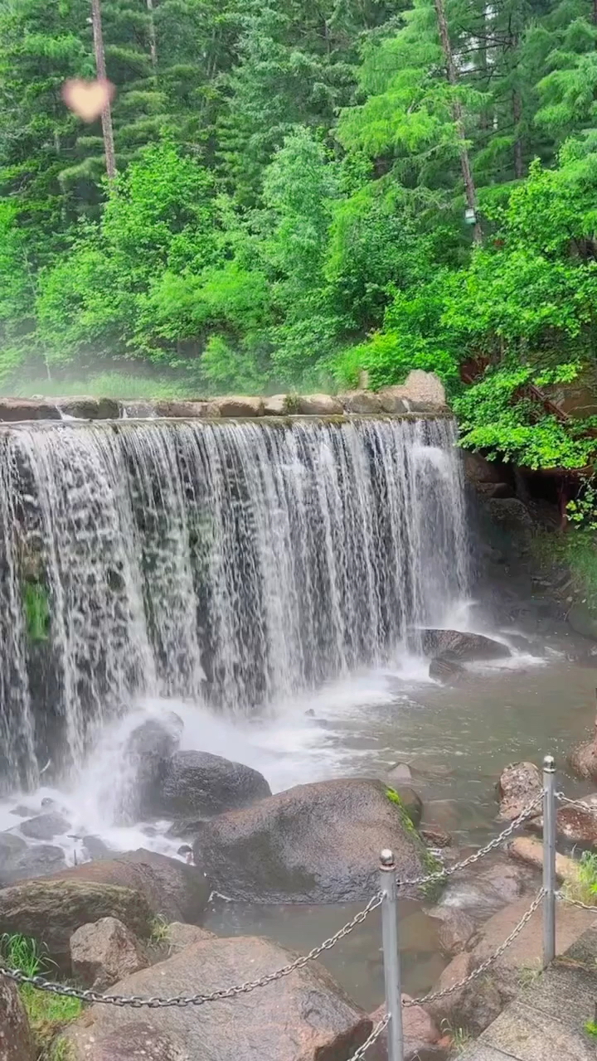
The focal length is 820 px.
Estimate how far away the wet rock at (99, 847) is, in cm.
650.0
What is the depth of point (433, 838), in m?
6.47
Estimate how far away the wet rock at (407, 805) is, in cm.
679.7
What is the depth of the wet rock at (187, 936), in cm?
499.6
